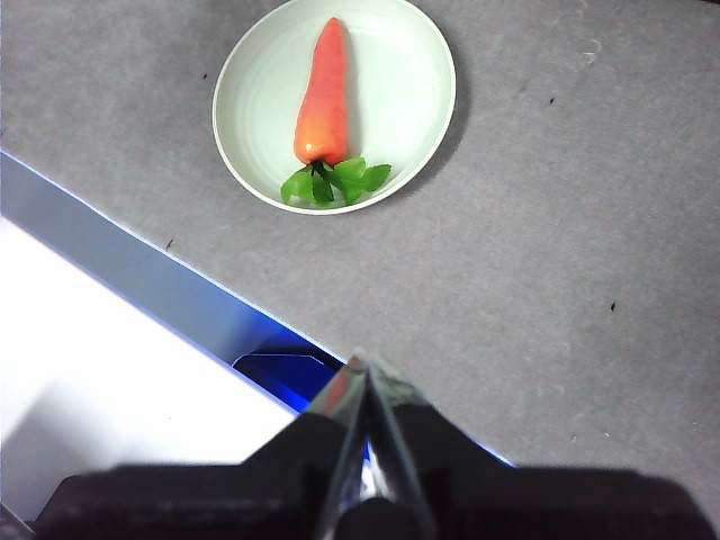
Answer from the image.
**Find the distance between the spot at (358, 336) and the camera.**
37.7 cm

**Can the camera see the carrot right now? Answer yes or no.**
Yes

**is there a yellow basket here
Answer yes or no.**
No

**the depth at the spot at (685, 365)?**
33.3 cm

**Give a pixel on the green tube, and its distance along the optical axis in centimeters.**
Green tube not visible

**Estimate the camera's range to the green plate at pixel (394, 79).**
42.2 cm

